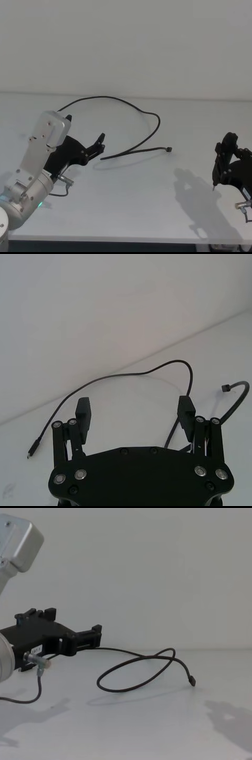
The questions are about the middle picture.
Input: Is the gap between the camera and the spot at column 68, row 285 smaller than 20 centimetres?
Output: No.
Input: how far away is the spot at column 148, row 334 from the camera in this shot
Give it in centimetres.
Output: Measured from the camera, the spot at column 148, row 334 is 57.6 centimetres away.
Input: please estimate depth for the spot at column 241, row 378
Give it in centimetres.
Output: Measured from the camera, the spot at column 241, row 378 is 45.0 centimetres away.
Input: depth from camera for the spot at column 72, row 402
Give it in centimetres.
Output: From where the picture was taken, the spot at column 72, row 402 is about 46.0 centimetres away.
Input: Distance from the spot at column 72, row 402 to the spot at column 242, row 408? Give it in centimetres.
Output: The direct distance between the spot at column 242, row 408 and the spot at column 72, row 402 works out to 34.3 centimetres.
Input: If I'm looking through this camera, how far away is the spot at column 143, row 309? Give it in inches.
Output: The estimated depth of the spot at column 143, row 309 from the camera is 21.1 inches.
